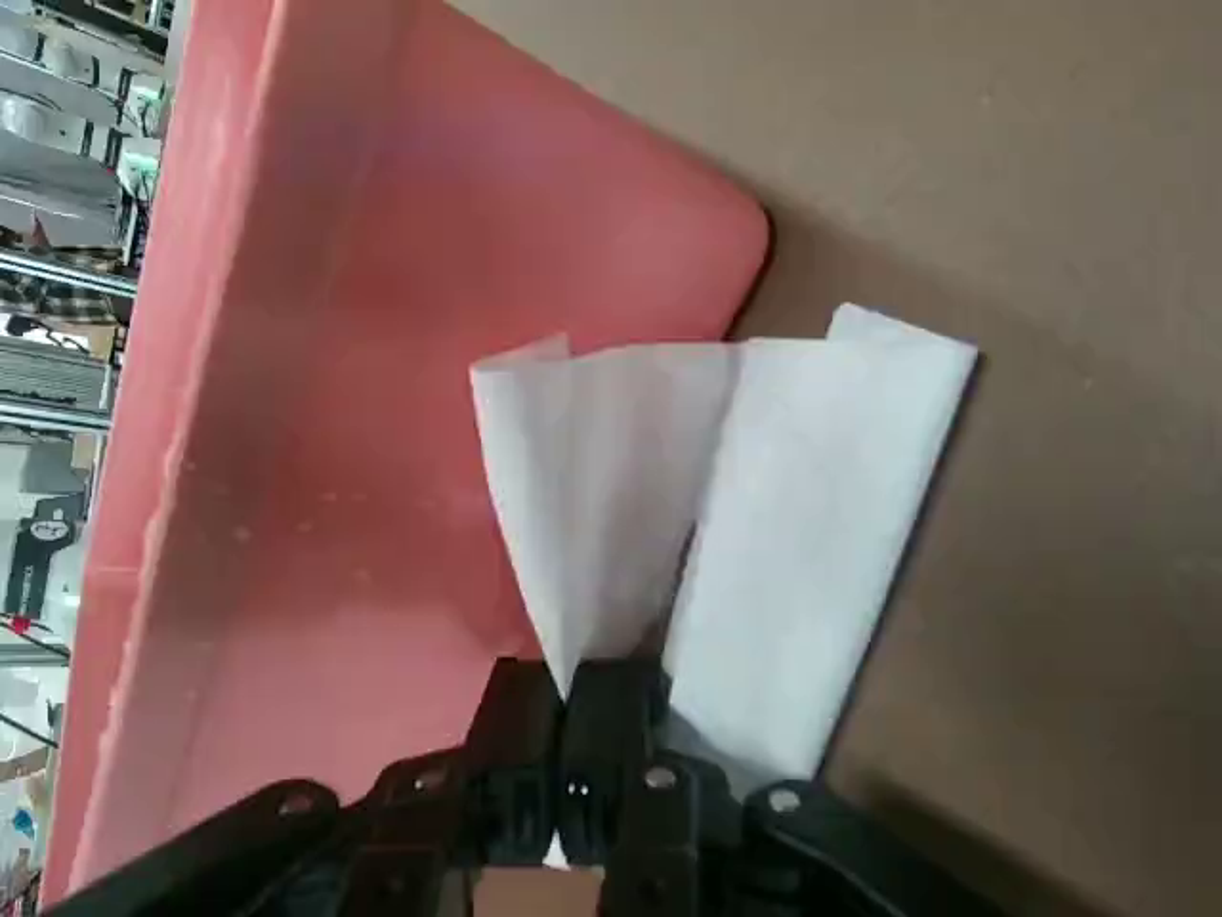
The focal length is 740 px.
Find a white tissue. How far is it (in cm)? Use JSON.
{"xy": [795, 449], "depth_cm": 14.4}
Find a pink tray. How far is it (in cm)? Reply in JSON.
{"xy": [392, 205], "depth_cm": 11.2}
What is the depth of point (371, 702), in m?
0.18
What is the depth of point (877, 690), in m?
0.13
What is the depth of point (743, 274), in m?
0.16
